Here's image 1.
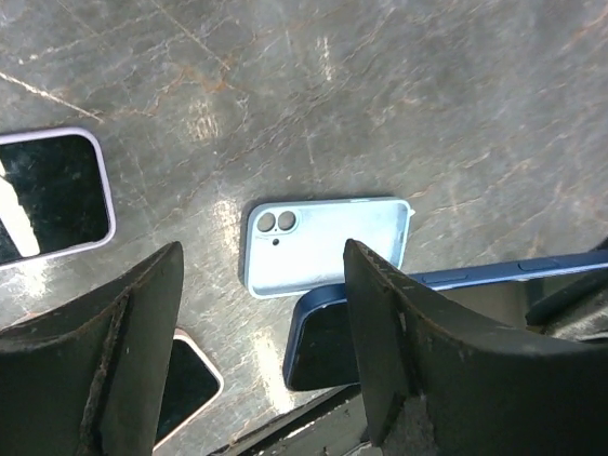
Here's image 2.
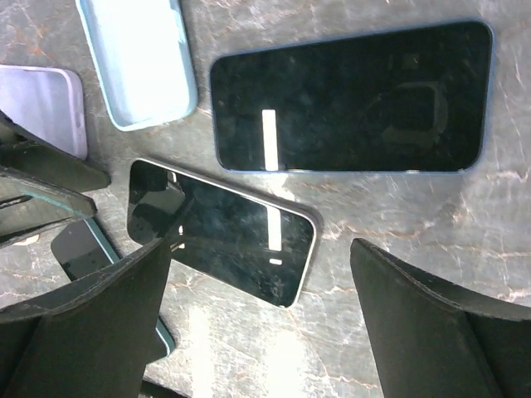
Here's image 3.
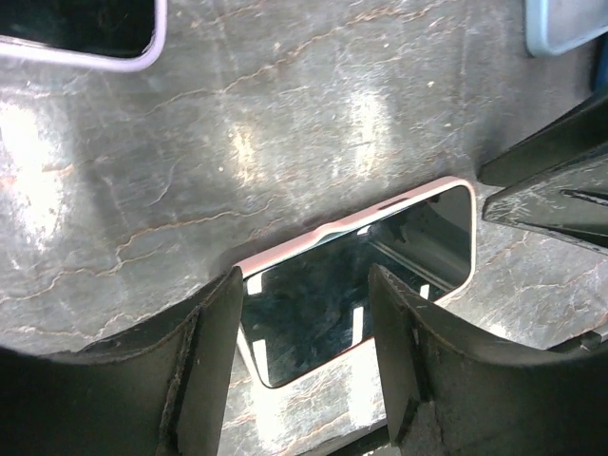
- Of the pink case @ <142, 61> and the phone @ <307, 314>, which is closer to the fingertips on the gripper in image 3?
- the phone
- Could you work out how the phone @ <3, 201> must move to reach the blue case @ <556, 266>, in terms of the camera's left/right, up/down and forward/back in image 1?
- right: 26.0 cm / down: 2.5 cm / back: 7.6 cm
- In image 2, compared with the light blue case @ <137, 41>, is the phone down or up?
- down
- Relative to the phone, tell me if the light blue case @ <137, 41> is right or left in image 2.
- left
